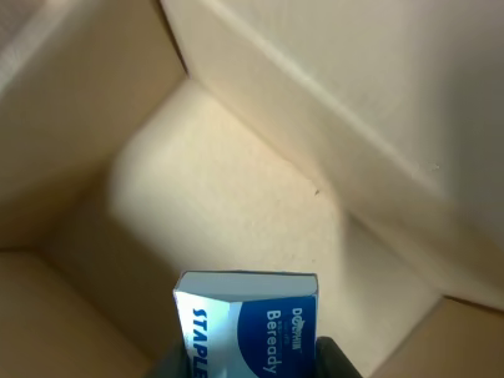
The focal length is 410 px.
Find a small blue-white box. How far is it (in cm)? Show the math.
Pixel: (247, 311)
Edge pixels: (190, 360), (313, 360)
Size in pixels = 313 - 190 = 123 px
Physical size: about 2.5 cm
Distance = focal length * physical size / size in pixels = 410 * 2.5 / 123 = 8.3 cm
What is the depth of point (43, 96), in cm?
14.4
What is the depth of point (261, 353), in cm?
7.9
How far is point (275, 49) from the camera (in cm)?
12.1
